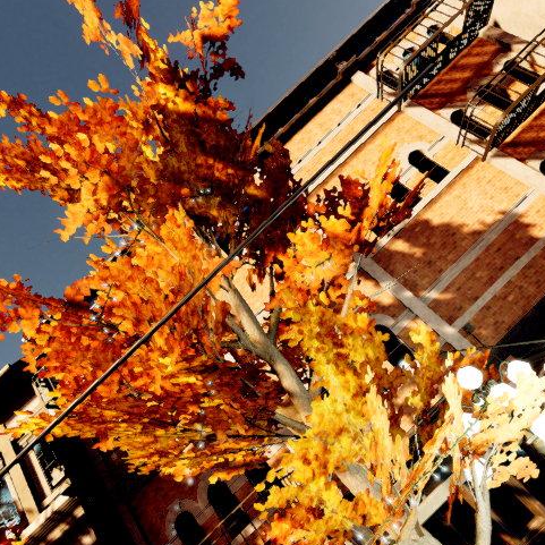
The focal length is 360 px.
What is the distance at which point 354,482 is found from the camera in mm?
3756

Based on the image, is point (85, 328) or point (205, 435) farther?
point (85, 328)

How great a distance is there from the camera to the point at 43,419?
121 inches

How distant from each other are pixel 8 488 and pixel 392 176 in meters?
11.7

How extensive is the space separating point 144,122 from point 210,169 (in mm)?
956

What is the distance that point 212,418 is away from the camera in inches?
136

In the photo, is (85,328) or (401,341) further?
(401,341)

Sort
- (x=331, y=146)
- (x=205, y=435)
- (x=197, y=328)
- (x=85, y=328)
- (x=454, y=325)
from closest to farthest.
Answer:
(x=197, y=328) < (x=205, y=435) < (x=85, y=328) < (x=454, y=325) < (x=331, y=146)

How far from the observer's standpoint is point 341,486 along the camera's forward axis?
718 cm

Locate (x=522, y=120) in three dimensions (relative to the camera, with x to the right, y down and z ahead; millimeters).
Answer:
(6149, -3713, 8825)

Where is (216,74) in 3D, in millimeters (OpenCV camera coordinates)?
(-773, -2795, 5283)

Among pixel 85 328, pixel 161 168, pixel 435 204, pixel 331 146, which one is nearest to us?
pixel 85 328

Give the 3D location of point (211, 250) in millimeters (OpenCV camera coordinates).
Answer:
(-808, -283, 4898)

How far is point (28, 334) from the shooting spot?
13.0 feet

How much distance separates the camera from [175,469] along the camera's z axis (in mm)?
4467

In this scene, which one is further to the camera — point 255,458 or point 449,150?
point 449,150

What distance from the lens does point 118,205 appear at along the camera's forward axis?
3.28 m

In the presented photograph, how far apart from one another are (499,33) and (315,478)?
12.0m

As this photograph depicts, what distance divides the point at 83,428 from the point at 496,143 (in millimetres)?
9836

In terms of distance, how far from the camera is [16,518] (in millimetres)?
8936

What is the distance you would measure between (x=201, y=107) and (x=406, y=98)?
7.13m

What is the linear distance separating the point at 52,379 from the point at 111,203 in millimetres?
8903

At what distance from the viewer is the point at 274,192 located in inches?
205
